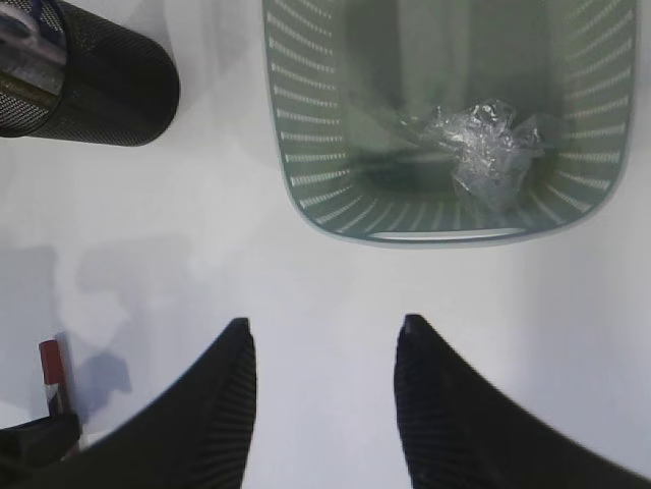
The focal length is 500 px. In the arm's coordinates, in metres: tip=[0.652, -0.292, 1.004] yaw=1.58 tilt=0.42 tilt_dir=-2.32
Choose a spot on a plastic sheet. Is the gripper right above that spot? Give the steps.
Plastic sheet: at (487, 146)
Going straight down, the gripper lands at: (392, 248)
Error right in the image ≈ 0.039 m
Error up in the image ≈ 0.046 m
Image right, in the arm's axes = (cos(yaw), sin(yaw)) = (cos(1.58), sin(1.58)) = (-0.009, 1.000)
Image up, in the arm's axes = (-sin(yaw), cos(yaw)) = (-1.000, -0.009)
Move = error right · image right + error up · image up = 0.039 · (-0.009, 1.000) + 0.046 · (-1.000, -0.009) = (-0.046, 0.039) m
Goal = tip + move = (0.652, -0.292) + (-0.046, 0.039) = (0.606, -0.253) m
Length of the move = √((-0.046)² + 0.039²) = 0.060 m
Lined up (within 0.02 m)? 0.060 ≥ 0.02, so no
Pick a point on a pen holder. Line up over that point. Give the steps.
Pen holder: at (93, 77)
Going straight down, the gripper lands at: (392, 248)
Error right in the image ≈ -0.169 m
Error up in the image ≈ 0.084 m
Image right, in the arm's axes = (cos(yaw), sin(yaw)) = (cos(1.58), sin(1.58)) = (-0.009, 1.000)
Image up, in the arm's axes = (-sin(yaw), cos(yaw)) = (-1.000, -0.009)
Move = error right · image right + error up · image up = -0.169 · (-0.009, 1.000) + 0.084 · (-1.000, -0.009) = (-0.082, -0.170) m
Goal = tip + move = (0.652, -0.292) + (-0.082, -0.170) = (0.570, -0.462) m
Length of the move = √((-0.082)² + (-0.170)²) = 0.189 m
Lined up to begin with (within 0.02 m)? 0.189 ≥ 0.02, so no
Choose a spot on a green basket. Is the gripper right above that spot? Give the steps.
Green basket: at (306, 193)
Going straight down, the gripper lands at: (392, 248)
Error right in the image ≈ -0.047 m
Error up in the image ≈ 0.022 m
Image right, in the arm's axes = (cos(yaw), sin(yaw)) = (cos(1.58), sin(1.58)) = (-0.009, 1.000)
Image up, in the arm's axes = (-sin(yaw), cos(yaw)) = (-1.000, -0.009)
Move = error right · image right + error up · image up = -0.047 · (-0.009, 1.000) + 0.022 · (-1.000, -0.009) = (-0.022, -0.047) m
Goal = tip + move = (0.652, -0.292) + (-0.022, -0.047) = (0.630, -0.339) m
Length of the move = √((-0.022)² + (-0.047)²) = 0.052 m
Lined up (within 0.02 m)? 0.052 ≥ 0.02, so no
